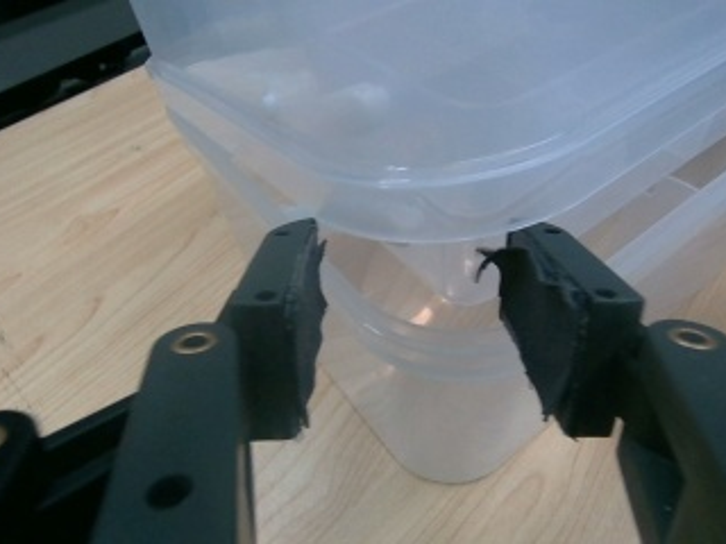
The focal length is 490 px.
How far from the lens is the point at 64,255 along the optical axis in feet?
0.99

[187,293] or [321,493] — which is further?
[187,293]

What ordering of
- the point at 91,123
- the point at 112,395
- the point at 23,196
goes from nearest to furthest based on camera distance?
the point at 112,395 < the point at 23,196 < the point at 91,123

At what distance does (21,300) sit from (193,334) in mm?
259

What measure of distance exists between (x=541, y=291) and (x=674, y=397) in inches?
1.22

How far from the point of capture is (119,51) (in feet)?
6.21

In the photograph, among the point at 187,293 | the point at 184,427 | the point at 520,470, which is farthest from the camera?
the point at 187,293

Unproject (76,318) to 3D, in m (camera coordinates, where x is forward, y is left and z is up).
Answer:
(0.265, 0.152, -0.025)

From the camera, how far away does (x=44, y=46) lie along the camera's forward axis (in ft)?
4.82

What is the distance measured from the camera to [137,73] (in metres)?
0.46

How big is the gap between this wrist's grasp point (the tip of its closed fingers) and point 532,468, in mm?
128

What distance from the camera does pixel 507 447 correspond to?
7.16 inches

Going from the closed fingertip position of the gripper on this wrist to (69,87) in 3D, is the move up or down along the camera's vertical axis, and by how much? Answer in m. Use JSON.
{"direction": "up", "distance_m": 0.692}

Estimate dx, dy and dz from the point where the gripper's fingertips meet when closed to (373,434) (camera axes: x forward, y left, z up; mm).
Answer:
(96, 4, -72)

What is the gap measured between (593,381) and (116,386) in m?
0.22

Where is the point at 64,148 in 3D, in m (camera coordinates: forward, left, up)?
(0.385, 0.229, 0.095)

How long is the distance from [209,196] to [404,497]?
225mm

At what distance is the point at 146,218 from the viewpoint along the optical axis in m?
0.32

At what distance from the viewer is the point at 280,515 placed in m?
0.19

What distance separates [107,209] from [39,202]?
0.06m

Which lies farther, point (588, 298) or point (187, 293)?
point (187, 293)

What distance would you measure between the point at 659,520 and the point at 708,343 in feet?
0.09

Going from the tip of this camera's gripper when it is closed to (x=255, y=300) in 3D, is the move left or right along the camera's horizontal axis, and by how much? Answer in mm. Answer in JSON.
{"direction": "left", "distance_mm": 25}

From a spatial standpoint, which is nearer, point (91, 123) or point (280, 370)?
point (280, 370)

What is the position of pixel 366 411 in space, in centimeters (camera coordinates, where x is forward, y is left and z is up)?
(19.9, -0.2, -5.6)

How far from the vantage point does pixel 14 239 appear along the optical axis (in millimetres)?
316

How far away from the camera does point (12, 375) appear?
24.4cm
